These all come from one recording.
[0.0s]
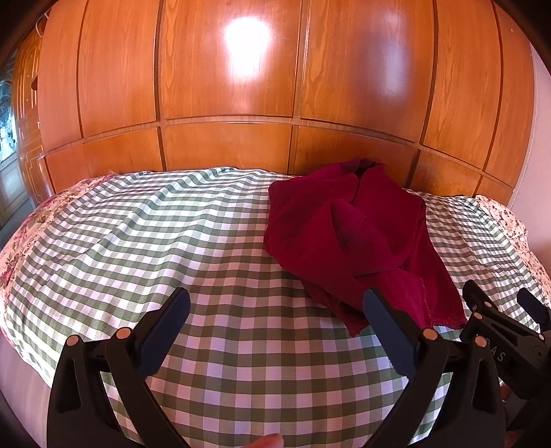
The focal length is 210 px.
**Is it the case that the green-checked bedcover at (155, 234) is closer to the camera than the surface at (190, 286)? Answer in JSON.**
{"result": false}

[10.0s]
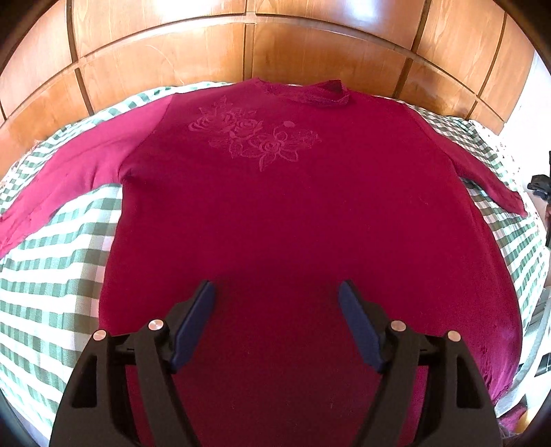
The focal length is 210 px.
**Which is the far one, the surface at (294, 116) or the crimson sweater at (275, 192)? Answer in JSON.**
{"result": "surface at (294, 116)"}

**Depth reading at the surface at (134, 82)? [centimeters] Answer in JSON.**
{"result_cm": 30}

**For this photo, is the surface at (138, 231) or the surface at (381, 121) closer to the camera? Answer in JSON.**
{"result": "surface at (138, 231)"}

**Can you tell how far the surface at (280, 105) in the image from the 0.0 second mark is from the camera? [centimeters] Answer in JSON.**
{"result_cm": 48}

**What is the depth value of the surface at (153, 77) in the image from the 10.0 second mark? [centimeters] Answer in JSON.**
{"result_cm": 31}

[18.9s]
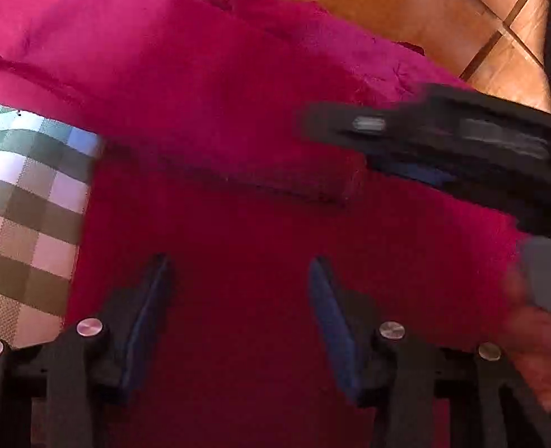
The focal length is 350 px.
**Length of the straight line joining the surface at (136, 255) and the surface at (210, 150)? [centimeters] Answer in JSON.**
{"result_cm": 6}

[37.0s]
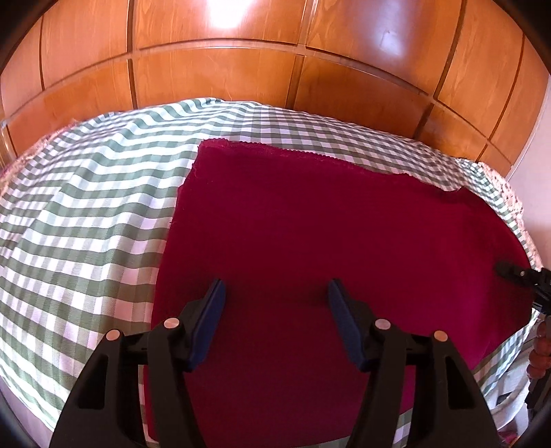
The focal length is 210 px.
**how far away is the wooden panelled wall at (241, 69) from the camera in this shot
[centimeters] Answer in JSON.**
{"result_cm": 36}

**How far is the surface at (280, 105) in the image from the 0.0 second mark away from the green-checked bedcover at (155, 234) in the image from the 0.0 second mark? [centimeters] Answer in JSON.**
{"result_cm": 43}

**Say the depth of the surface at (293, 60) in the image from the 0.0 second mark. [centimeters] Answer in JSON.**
{"result_cm": 40}

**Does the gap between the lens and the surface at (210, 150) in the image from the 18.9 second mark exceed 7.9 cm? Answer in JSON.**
{"result": true}

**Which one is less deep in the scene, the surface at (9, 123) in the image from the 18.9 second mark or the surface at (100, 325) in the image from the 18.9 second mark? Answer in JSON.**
{"result": "surface at (100, 325) in the image from the 18.9 second mark"}

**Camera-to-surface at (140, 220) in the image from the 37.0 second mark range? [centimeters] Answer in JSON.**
{"result_cm": 17}

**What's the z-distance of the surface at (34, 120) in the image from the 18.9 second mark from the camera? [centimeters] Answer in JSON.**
{"result_cm": 12}

